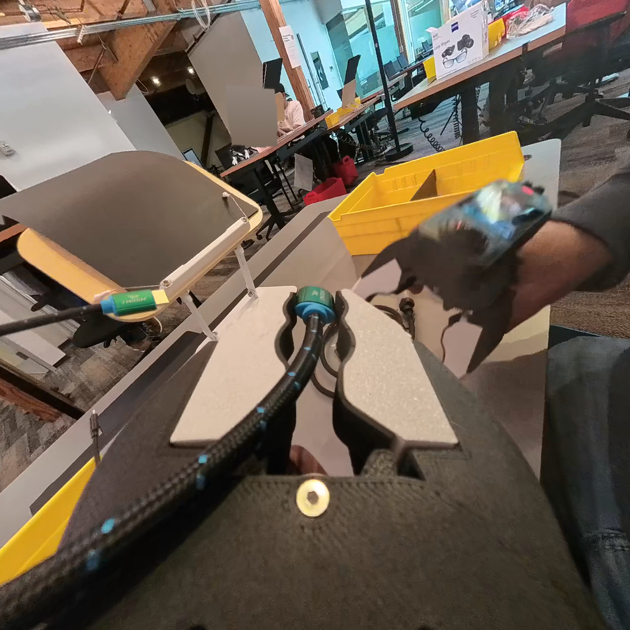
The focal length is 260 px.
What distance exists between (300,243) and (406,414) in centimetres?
76.7

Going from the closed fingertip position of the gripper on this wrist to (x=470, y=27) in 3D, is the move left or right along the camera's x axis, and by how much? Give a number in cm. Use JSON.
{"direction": "right", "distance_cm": 79.8}

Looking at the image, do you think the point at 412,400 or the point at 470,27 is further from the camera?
the point at 470,27

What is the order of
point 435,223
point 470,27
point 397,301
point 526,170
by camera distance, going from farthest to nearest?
1. point 470,27
2. point 526,170
3. point 397,301
4. point 435,223

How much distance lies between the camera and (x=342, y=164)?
3423mm

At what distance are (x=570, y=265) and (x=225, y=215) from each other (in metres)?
0.504

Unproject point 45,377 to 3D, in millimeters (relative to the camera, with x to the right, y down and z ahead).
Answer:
(-3107, 716, 3043)

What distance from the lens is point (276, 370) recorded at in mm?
81

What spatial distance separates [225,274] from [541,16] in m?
3.030

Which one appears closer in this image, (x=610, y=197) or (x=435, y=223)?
(x=435, y=223)

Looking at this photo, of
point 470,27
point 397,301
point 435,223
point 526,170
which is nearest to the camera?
point 435,223

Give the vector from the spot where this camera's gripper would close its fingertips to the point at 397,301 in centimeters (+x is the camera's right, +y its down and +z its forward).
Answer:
(13.1, -1.2, 27.8)

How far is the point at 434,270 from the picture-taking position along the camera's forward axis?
0.194 m

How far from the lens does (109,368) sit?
247.3cm

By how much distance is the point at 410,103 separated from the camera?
1.529 metres

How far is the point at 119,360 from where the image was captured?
2.508 meters

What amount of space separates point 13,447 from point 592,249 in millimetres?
3428

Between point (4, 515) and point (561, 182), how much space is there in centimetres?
265.3

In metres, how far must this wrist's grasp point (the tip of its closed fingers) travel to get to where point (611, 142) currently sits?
2.755

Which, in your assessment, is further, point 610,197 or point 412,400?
point 610,197

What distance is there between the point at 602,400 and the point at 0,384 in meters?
3.061

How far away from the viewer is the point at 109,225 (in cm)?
43.3

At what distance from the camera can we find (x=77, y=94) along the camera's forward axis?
3519 mm

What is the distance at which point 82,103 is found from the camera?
3.568 meters

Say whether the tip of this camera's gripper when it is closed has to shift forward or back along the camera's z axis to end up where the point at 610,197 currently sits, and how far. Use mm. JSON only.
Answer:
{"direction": "forward", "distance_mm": 56}

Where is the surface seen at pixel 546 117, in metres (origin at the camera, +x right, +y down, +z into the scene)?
(2.025, -1.729, 2.315)

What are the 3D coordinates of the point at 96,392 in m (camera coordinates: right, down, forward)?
(-1.829, 0.652, 2.210)
